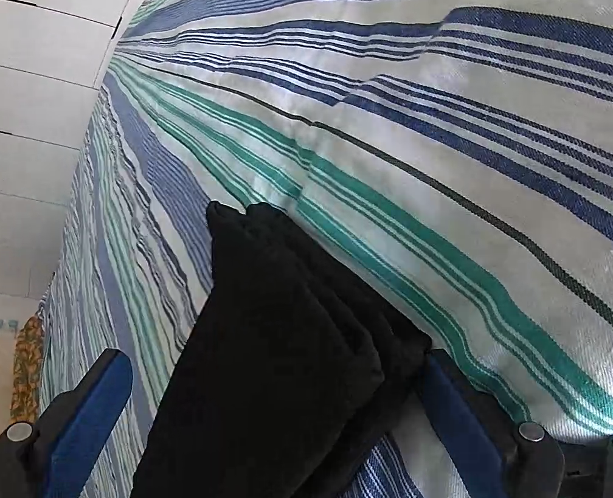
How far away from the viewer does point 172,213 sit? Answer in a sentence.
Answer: The z-distance from the camera to point 172,213 is 13 in.
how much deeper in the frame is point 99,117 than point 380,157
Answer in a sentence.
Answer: Along the optical axis, point 99,117 lies beyond point 380,157 by 36 in.
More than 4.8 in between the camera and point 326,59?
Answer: yes
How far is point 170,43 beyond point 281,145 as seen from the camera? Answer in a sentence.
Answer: The additional distance from the camera to point 170,43, beyond point 281,145, is 10 in.
